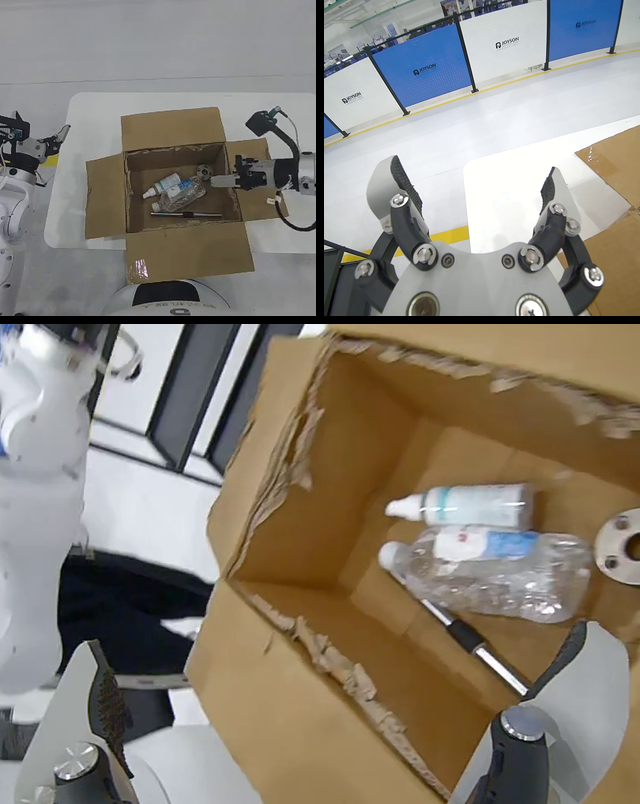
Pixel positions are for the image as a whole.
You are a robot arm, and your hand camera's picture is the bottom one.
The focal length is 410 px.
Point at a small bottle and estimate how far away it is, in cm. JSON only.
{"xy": [468, 504], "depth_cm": 36.2}
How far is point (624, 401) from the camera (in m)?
0.189
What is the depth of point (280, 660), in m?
0.346
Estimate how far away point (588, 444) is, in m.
0.264
